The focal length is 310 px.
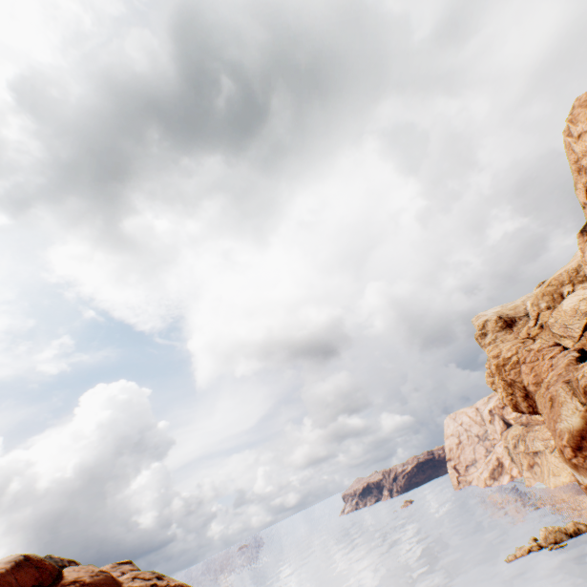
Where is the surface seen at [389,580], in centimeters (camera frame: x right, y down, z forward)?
(2462, 7365, 7834)

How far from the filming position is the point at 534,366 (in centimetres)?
5348

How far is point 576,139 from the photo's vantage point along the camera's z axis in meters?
15.5

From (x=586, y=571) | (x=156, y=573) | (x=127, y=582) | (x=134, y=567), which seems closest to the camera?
(x=127, y=582)

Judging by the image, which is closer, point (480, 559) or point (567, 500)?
point (480, 559)

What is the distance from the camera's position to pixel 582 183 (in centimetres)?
1672

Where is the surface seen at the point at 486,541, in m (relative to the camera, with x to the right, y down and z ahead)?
(46.78, 60.38, 74.45)

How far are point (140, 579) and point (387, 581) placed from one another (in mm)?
77375

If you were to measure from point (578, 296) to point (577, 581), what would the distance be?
44513 mm

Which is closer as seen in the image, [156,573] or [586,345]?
[156,573]

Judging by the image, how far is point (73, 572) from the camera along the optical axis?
26.3 m

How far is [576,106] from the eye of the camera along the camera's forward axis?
51.4 feet

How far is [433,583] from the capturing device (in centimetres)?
6662

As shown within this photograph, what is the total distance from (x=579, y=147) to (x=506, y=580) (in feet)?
249

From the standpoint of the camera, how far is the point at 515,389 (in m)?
57.6

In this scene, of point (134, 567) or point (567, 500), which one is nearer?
point (134, 567)

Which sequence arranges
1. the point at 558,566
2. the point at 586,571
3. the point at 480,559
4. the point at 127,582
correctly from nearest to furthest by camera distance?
1. the point at 127,582
2. the point at 586,571
3. the point at 558,566
4. the point at 480,559

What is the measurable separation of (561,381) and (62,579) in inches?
1647

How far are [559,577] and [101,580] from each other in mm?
67562

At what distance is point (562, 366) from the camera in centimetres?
2401

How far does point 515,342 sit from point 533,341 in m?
2.81

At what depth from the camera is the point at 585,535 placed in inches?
2268

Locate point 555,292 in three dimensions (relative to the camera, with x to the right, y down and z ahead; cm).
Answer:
(4921, -10, 5758)
